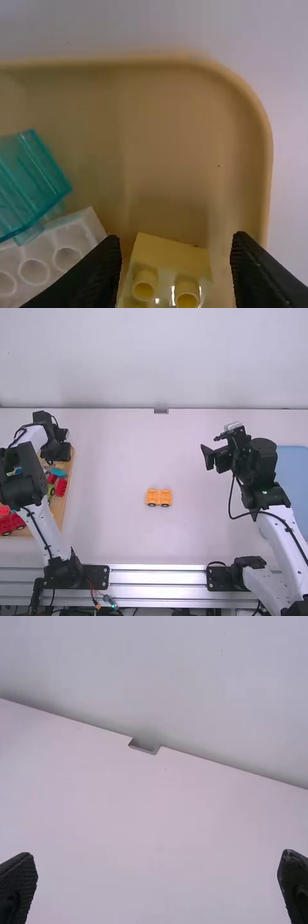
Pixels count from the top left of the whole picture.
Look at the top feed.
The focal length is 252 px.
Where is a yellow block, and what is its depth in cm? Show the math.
Pixel: (173, 254)
Opposite edges: (128, 270), (207, 290)
Apparent span = √((207 - 128)² + (290 - 270)²) = 81 px
Real span ≈ 3.0 cm
Depth = focal length × real span / apparent span = 252 × 3.0 / 81 = 9.3 cm
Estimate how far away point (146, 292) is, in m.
0.088
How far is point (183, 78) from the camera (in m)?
0.094
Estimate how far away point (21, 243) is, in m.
0.099
